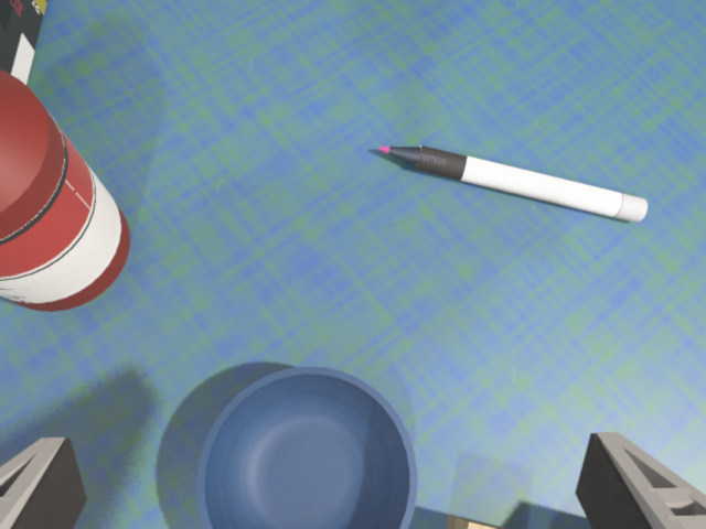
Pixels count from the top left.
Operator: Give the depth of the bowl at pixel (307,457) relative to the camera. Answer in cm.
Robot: Roughly 23.4 cm.
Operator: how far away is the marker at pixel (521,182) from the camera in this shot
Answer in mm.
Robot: Roughly 277 mm.
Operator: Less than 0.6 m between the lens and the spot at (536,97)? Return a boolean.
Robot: True
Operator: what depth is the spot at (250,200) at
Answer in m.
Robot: Roughly 0.275 m.
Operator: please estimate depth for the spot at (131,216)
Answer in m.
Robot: Roughly 0.268 m.
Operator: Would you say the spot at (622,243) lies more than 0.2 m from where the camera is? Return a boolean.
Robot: True
